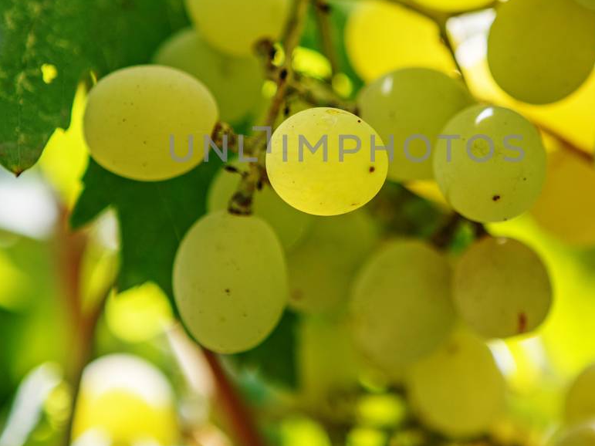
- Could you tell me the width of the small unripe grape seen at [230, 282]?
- Something like 0.5 in.
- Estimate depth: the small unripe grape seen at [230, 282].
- The depth is 7.1 in.
